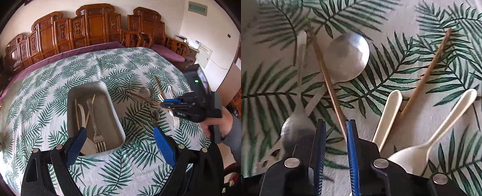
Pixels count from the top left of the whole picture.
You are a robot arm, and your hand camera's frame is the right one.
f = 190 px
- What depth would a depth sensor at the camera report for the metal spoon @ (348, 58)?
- About 190mm
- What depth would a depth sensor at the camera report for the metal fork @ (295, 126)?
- About 150mm
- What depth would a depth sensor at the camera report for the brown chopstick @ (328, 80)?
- About 181mm
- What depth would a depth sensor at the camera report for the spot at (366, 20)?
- About 220mm
